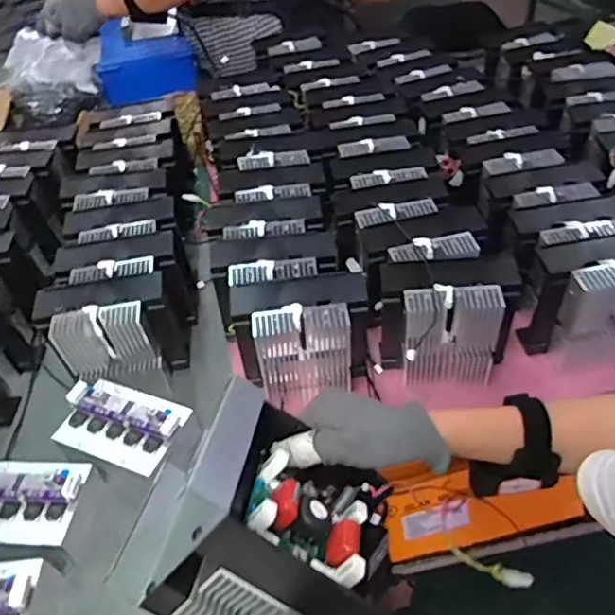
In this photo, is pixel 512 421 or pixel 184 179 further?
pixel 184 179

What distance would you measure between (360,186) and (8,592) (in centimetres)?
54.4

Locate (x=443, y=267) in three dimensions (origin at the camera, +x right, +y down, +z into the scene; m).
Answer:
(0.134, -0.039, 0.566)

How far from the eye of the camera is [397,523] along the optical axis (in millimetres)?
830

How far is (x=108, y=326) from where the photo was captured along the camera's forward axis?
0.579 meters

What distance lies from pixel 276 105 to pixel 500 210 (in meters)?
0.384

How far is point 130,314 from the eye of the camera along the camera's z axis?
0.578 meters

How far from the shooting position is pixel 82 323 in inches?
22.76

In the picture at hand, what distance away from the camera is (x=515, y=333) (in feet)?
2.174

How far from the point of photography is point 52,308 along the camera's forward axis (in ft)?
1.924

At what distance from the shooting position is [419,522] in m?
0.822

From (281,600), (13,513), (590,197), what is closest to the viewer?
(281,600)

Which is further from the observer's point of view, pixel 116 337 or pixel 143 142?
pixel 143 142

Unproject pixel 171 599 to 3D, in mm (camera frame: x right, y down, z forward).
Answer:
(-90, 193, 369)

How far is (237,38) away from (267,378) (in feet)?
2.743

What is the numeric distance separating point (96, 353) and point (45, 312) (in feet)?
0.214

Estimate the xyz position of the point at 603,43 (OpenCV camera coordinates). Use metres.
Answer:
(0.846, -0.752, 1.667)

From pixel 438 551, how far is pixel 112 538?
499 mm

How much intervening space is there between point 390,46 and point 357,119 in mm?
255

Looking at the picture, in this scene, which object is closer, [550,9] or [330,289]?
[330,289]

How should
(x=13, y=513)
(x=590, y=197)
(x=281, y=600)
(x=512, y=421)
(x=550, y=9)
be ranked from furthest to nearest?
(x=550, y=9) → (x=590, y=197) → (x=13, y=513) → (x=512, y=421) → (x=281, y=600)

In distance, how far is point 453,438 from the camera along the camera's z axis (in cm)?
43.2

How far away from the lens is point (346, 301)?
0.550m
